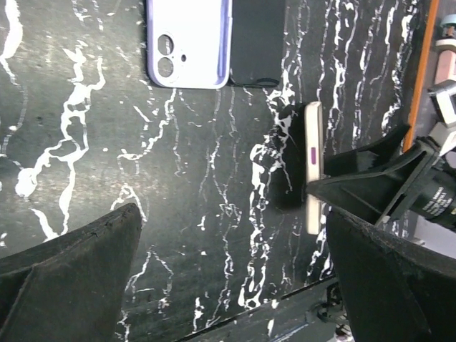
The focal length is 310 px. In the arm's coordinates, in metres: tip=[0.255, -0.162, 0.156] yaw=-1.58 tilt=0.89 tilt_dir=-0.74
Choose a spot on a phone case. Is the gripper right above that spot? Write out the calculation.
Phone case: pixel (188, 23)
Spot straight below the gripper: (124, 160)
Error right in the image ≈ 0.061 m
Error up in the image ≈ 0.111 m
Image right, in the arm's axes = (cos(yaw), sin(yaw)) = (cos(-1.58), sin(-1.58)) = (-0.009, -1.000)
Image up, in the arm's axes = (-sin(yaw), cos(yaw)) = (1.000, -0.009)
Move = error right * image right + error up * image up = 0.061 * (-0.009, -1.000) + 0.111 * (1.000, -0.009) = (0.110, -0.062) m
New position = tip + move = (0.255, -0.162) + (0.110, -0.062) = (0.365, -0.224) m
Distance to move = sqrt(0.110^2 + (-0.062)^2) = 0.126 m
Lined up (within 0.02 m)? 0.126 >= 0.02, so no
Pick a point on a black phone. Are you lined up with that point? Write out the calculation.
Black phone: pixel (258, 13)
Spot straight below the gripper: (124, 160)
Error right in the image ≈ 0.139 m
Error up in the image ≈ 0.129 m
Image right, in the arm's axes = (cos(yaw), sin(yaw)) = (cos(-1.58), sin(-1.58)) = (-0.009, -1.000)
Image up, in the arm's axes = (-sin(yaw), cos(yaw)) = (1.000, -0.009)
Move = error right * image right + error up * image up = 0.139 * (-0.009, -1.000) + 0.129 * (1.000, -0.009) = (0.128, -0.140) m
New position = tip + move = (0.255, -0.162) + (0.128, -0.140) = (0.383, -0.302) m
Distance to move = sqrt(0.128^2 + (-0.140)^2) = 0.190 m
Lined up (within 0.02 m)? 0.190 >= 0.02, so no
